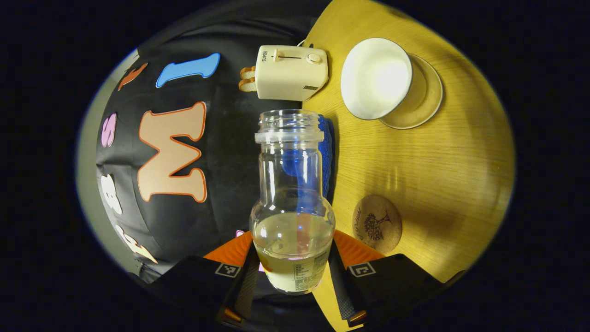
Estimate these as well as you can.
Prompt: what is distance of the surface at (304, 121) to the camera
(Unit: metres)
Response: I'd estimate 0.081 metres.

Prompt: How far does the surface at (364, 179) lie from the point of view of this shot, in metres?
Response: Roughly 0.211 metres.

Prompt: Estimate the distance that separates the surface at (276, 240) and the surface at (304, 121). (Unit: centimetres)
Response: The distance is about 8.3 centimetres.

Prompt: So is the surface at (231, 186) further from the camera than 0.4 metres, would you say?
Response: yes

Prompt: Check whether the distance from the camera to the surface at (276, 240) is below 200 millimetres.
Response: yes

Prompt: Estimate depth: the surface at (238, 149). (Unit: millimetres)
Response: Depth: 480 millimetres.

